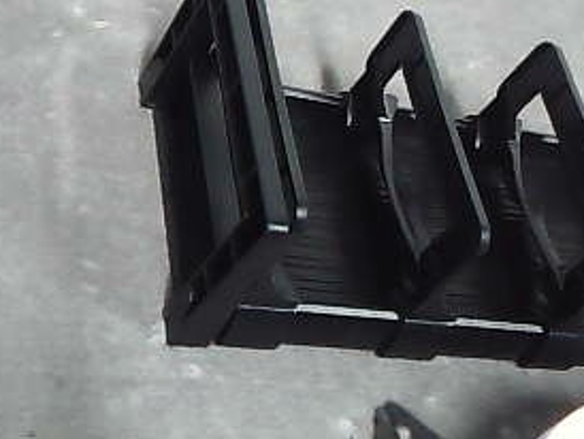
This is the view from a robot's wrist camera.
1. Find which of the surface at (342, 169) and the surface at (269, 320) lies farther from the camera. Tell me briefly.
The surface at (342, 169) is deeper.
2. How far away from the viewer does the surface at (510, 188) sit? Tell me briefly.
The camera is 17.4 inches from the surface at (510, 188).
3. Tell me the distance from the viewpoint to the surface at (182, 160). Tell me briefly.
Its depth is about 14.4 inches.
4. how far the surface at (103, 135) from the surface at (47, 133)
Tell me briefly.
That's roughly 0.9 inches.
